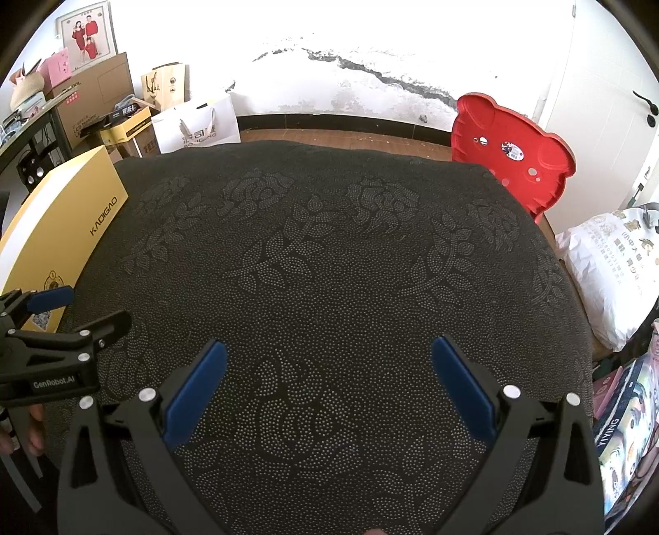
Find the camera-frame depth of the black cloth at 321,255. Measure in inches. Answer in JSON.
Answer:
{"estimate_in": 10}
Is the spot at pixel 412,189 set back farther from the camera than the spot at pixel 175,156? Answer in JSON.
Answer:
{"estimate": false}
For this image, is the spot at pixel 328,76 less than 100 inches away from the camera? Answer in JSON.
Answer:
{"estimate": true}
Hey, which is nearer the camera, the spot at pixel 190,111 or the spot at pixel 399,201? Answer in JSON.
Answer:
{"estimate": "spot at pixel 399,201"}
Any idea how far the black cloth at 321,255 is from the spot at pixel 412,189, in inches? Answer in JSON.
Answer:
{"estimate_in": 7}
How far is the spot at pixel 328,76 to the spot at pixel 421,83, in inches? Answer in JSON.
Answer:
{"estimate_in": 21}
